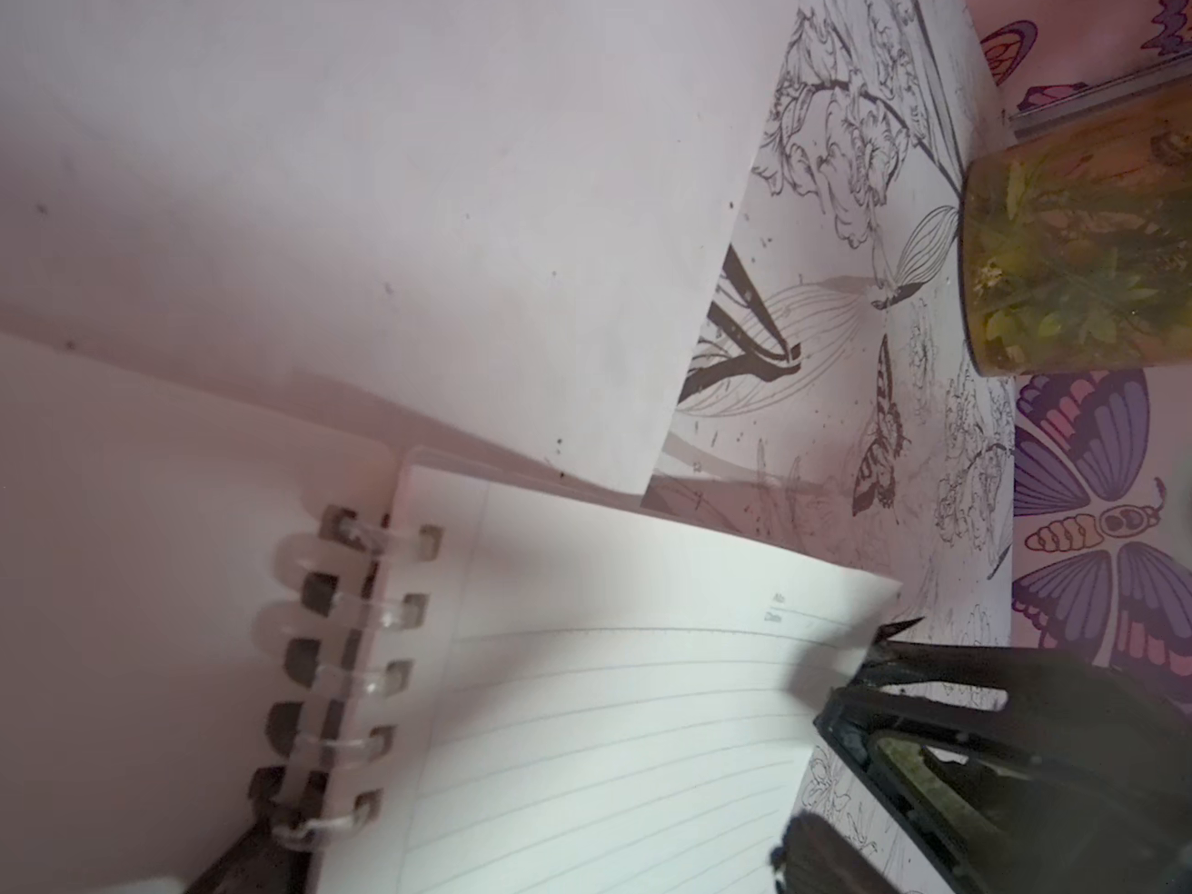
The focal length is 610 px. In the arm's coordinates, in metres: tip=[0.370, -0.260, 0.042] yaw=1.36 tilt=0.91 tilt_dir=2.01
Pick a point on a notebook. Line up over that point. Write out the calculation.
Notebook: at (22, 543)
Spot straight below the gripper: (459, 800)
Gap right in the image ≈ -0.061 m
Gap up in the image ≈ 0.045 m
Image right, in the arm's axes = (cos(yaw), sin(yaw)) = (cos(1.36), sin(1.36)) = (0.209, 0.978)
Image up, in the arm's axes = (-sin(yaw), cos(yaw)) = (-0.978, 0.209)
Move = gap right · image right + gap up · image up = -0.061 · (0.209, 0.978) + 0.045 · (-0.978, 0.209) = (-0.057, -0.050) m
New position = tip + move = (0.370, -0.260) + (-0.057, -0.050) = (0.313, -0.310) m
Length of the move = √((-0.057)² + (-0.050)²) = 0.076 m
Lined up to begin with (within 0.02 m)? 0.076 ≥ 0.02, so no
